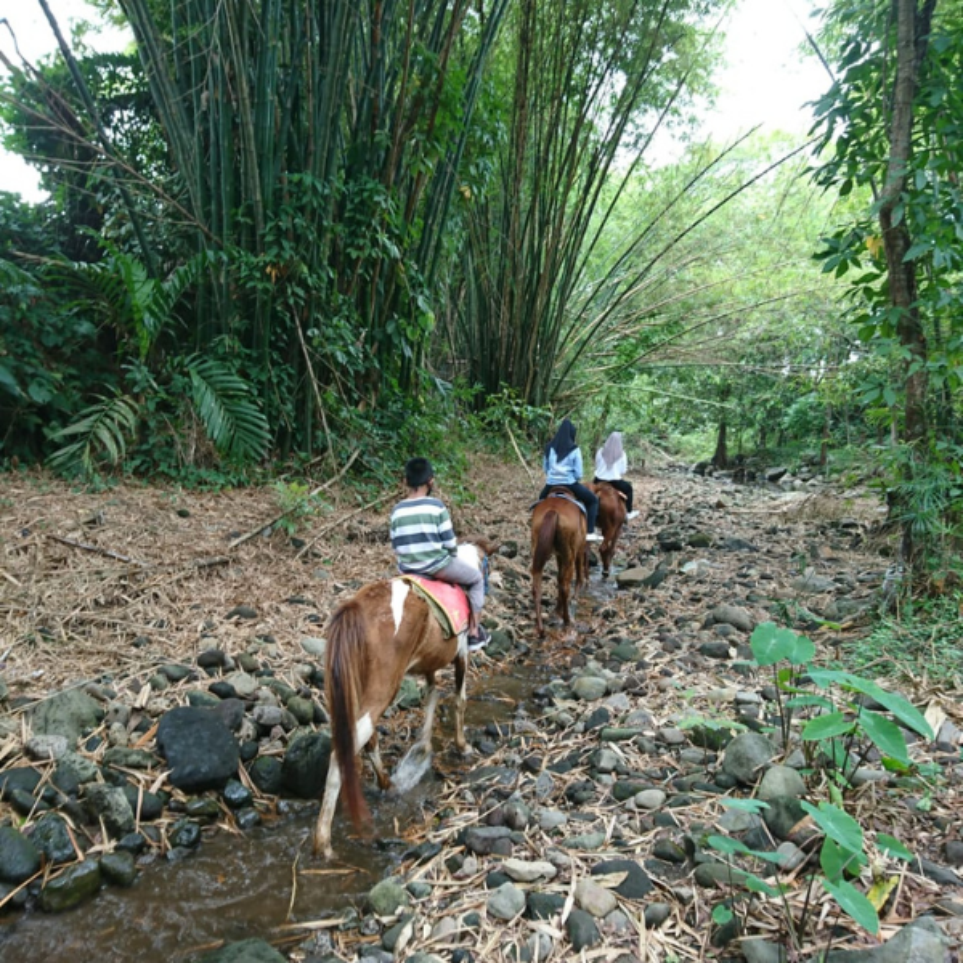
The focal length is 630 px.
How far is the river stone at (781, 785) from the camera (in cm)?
204.3
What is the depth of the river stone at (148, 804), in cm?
222.5
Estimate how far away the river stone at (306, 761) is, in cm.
250.0
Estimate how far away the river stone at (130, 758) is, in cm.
235.7
